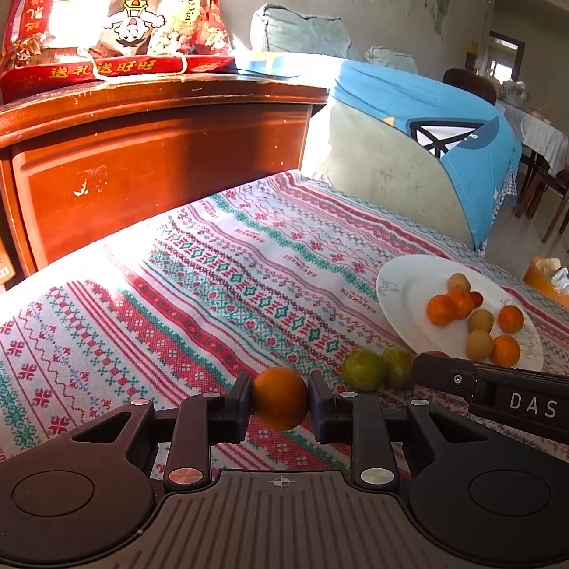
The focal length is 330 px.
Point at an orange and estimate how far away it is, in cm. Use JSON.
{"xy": [280, 396], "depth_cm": 12.8}
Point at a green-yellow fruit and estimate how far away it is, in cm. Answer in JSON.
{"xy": [365, 370], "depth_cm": 21.5}
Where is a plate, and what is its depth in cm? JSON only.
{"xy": [412, 279], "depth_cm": 33.3}
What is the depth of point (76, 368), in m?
0.196
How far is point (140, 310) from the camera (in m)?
0.248
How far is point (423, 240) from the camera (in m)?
0.413
